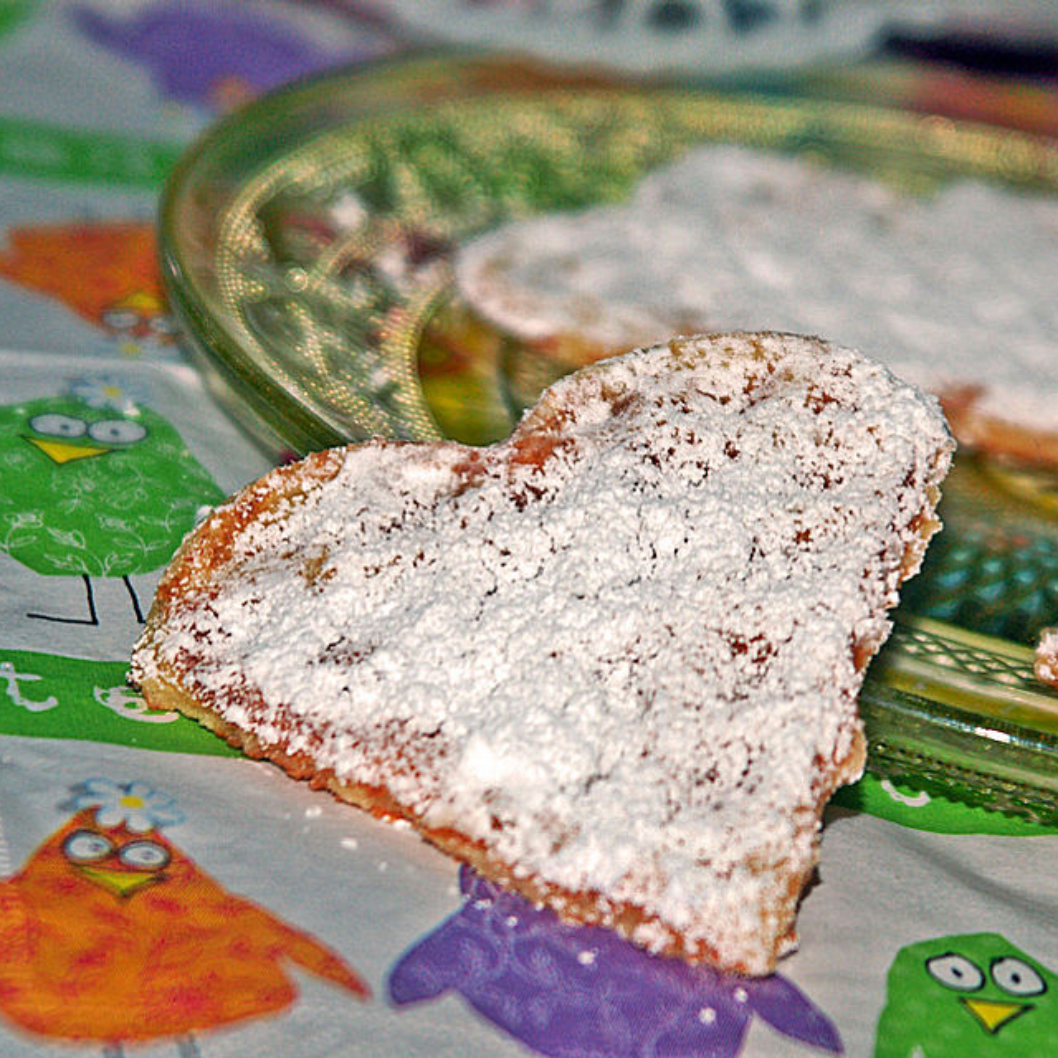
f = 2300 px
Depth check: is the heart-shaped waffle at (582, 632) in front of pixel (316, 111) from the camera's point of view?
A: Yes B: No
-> A
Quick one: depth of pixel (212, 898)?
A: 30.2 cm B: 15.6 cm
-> A
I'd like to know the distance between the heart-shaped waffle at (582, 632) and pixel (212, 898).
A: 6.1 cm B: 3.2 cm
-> A
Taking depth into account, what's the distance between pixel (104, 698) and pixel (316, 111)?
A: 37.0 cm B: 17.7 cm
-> B
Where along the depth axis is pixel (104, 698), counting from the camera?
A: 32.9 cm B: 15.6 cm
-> A
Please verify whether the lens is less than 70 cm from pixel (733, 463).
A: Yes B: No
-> A
